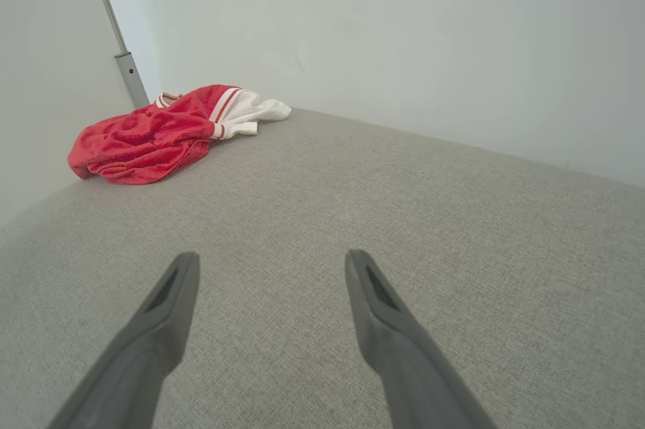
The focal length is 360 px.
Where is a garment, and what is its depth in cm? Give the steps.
Pixel: (137, 146)
Opposite edges: (77, 174), (256, 94)
Size in pixels = √((256 - 77)² + (174 - 94)²) = 196 px
Actual size ≈ 25.2 cm
Distance = focal length × actual size / size in pixels = 360 × 25.2 / 196 = 46.3 cm
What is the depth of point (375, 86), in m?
0.602
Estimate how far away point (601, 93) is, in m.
0.402
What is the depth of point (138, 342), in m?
0.076
